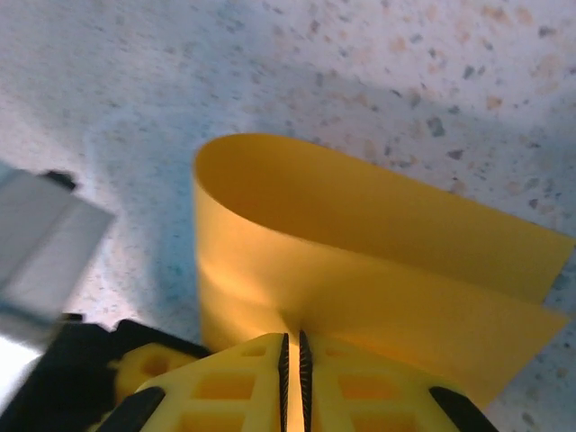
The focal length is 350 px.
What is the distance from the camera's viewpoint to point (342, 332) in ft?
0.269

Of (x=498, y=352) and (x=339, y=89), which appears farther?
(x=339, y=89)

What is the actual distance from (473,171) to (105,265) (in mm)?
207

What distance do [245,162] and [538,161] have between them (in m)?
0.065

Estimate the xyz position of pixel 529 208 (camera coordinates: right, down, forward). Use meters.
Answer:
(0.049, -0.002, 0.072)

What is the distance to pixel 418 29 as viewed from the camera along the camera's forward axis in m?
0.080

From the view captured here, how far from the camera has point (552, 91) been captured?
66 mm

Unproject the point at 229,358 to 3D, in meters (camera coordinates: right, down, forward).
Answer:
(-0.012, 0.029, 0.074)

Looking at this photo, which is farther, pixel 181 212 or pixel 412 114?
pixel 181 212

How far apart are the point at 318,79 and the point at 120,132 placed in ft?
0.397

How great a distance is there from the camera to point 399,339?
7.6 centimetres

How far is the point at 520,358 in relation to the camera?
7.3 cm

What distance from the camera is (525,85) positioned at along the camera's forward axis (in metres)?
0.069

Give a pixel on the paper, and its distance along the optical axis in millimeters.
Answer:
(360, 234), 86 millimeters

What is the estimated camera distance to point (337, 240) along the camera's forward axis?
0.088 m

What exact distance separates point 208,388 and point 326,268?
34mm

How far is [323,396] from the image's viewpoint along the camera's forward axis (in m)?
0.060

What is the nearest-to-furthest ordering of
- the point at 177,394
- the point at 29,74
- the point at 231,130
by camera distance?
the point at 177,394 → the point at 231,130 → the point at 29,74
